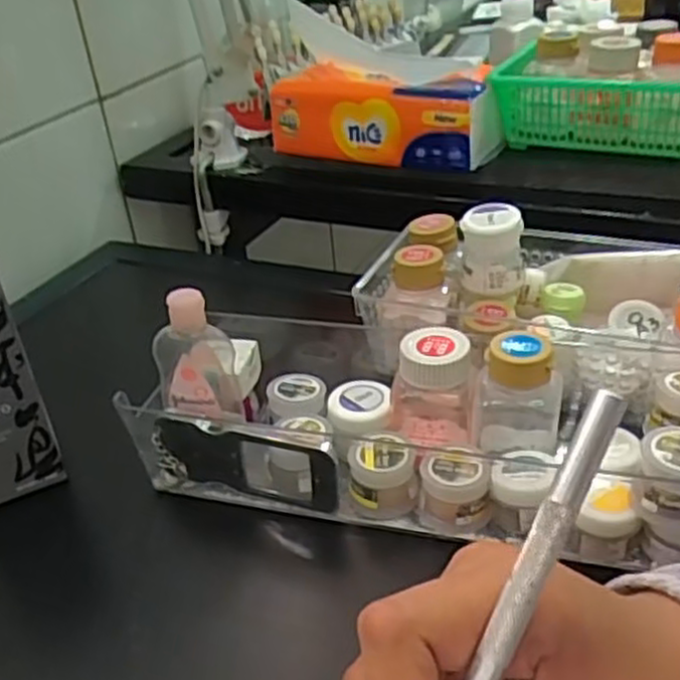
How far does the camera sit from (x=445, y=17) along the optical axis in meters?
1.112

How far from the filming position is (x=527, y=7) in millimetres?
778

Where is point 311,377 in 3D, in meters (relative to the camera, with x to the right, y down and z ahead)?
(-0.016, 0.021, 0.432)

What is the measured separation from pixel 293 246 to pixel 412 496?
1.730 ft

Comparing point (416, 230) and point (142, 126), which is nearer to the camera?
point (416, 230)

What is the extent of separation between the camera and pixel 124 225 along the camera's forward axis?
740 millimetres

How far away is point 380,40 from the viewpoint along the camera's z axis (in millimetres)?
734

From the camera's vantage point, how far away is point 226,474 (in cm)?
39.0

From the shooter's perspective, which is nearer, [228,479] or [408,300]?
[228,479]

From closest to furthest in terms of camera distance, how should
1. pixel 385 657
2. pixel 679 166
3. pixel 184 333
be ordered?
pixel 385 657
pixel 184 333
pixel 679 166

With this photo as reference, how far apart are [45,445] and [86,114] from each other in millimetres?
380

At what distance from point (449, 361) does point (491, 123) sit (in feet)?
0.926

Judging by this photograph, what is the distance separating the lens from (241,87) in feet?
2.190

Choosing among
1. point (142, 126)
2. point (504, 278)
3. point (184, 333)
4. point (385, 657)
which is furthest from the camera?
point (142, 126)

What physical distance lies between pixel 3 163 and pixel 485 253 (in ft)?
1.319

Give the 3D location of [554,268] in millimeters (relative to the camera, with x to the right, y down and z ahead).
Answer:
(133, -44, 483)

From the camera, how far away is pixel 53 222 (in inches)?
26.24

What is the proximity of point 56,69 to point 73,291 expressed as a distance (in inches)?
9.55

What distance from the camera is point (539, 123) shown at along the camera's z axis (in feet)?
1.965

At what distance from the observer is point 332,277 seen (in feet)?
1.966

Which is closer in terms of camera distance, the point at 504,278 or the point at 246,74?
the point at 504,278

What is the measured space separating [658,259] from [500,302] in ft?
0.314

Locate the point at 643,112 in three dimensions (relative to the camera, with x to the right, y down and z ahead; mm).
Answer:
(210, -157, 548)
